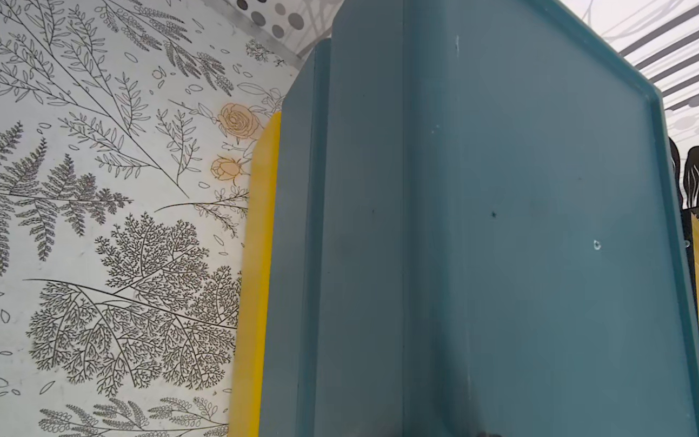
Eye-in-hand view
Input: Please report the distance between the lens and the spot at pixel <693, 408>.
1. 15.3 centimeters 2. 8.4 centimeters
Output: 1
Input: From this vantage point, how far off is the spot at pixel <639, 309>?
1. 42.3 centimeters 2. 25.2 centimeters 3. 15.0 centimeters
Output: 3
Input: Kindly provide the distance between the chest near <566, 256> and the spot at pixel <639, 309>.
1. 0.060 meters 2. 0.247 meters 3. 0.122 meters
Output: 1
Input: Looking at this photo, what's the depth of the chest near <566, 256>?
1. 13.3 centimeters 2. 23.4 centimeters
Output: 1
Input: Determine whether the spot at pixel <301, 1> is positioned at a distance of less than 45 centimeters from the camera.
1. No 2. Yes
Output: 2
